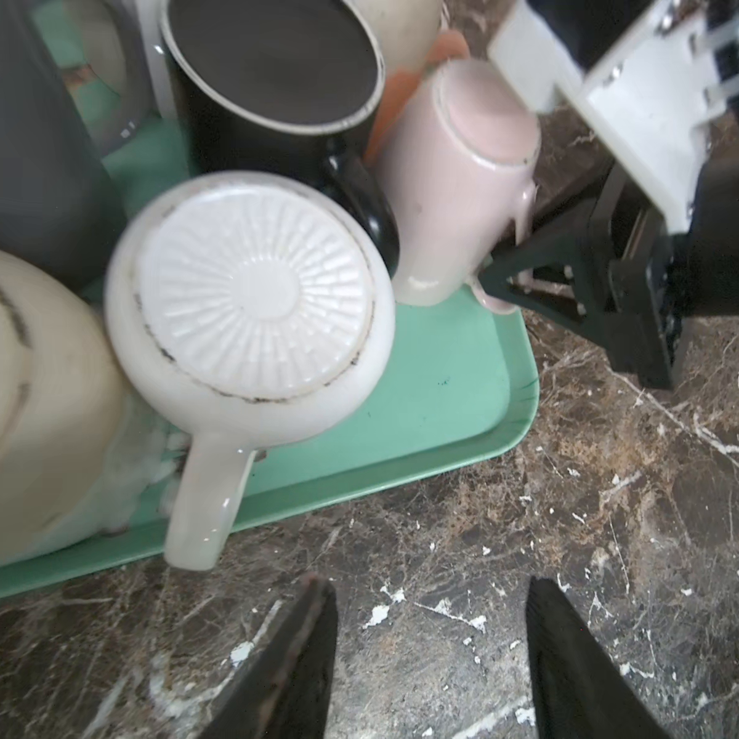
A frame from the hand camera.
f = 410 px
Prompt: Counting sideways only, which of the white mug at pixel (256,287) or the pink mug at pixel (459,192) sits farther from the right side of the frame?
Response: the white mug

Prompt: If this photo were mirrored top-to-bottom, would the pink mug at pixel (459,192) appear on the left or right of the white mug at pixel (256,287)?
Response: right

Prompt: Annotating this image, I draw a line starting at the black mug at pixel (274,56) and ending at the gripper. Does it head left or right?
Response: right

